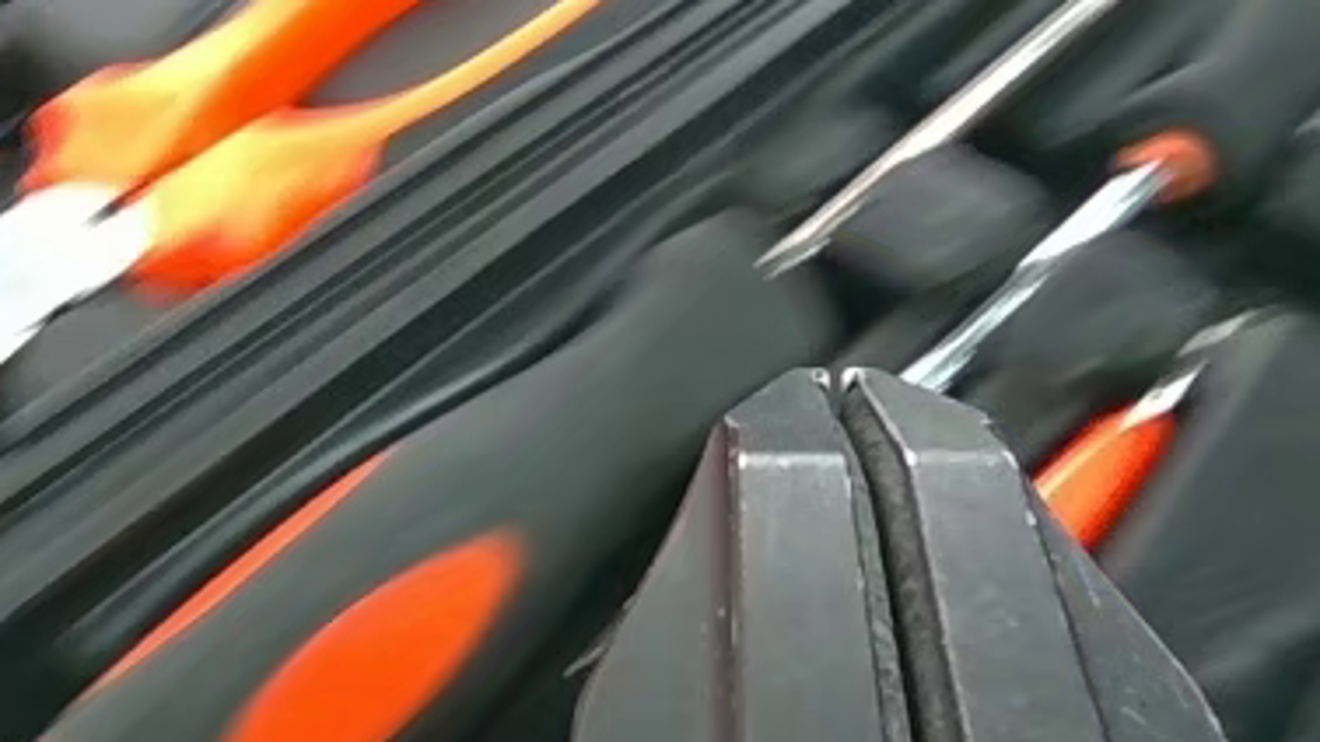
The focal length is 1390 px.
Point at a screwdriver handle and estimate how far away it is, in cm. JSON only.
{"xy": [278, 712], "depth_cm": 11.5}
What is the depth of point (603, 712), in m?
0.063
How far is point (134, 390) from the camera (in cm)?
14.1
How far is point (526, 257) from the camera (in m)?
0.153
